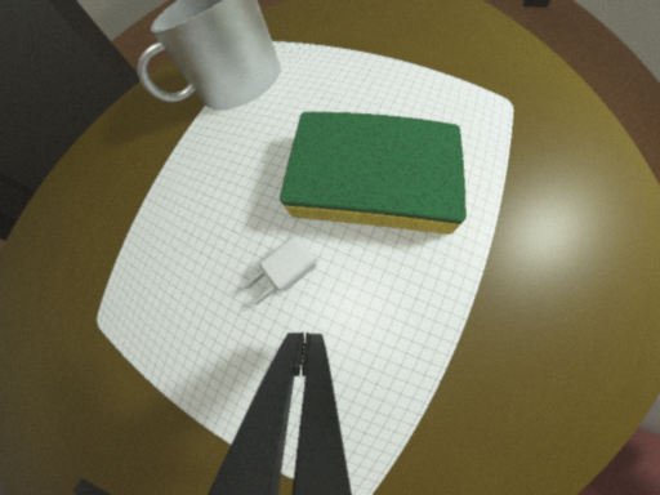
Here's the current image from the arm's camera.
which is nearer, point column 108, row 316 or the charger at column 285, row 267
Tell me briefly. The charger at column 285, row 267, by the look of it.
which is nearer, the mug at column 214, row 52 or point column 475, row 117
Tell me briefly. The mug at column 214, row 52, by the look of it.
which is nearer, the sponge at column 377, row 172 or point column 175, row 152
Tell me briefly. The sponge at column 377, row 172, by the look of it.
